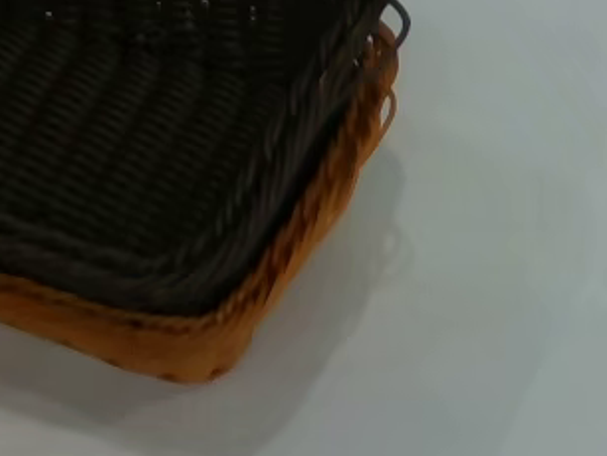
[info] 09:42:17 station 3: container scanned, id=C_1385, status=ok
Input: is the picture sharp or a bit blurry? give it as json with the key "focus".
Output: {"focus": "a bit blurry"}
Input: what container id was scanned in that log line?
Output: the scanned container id was C_1385.
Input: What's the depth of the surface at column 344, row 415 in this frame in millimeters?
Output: 531 mm
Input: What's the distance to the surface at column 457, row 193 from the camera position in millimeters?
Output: 597 mm
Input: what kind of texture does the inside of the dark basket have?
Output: it has a woven texture with rows of ridges running across it.
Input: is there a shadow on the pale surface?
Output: yes, there's a soft shadow on the pale surface next to the baskets.
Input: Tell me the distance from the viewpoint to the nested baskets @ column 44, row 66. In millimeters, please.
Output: 640 mm
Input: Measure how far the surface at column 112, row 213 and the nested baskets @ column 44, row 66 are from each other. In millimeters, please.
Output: 104 mm
